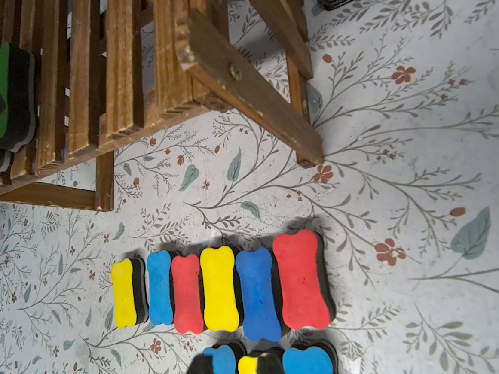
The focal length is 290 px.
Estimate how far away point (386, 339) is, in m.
0.212
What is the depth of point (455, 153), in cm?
20.3
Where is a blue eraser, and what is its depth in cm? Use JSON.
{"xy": [254, 264], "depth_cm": 25.0}
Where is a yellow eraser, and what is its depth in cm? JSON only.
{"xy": [216, 258], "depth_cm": 27.3}
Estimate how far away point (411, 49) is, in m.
0.225
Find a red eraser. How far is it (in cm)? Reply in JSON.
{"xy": [308, 310], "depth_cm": 22.3}
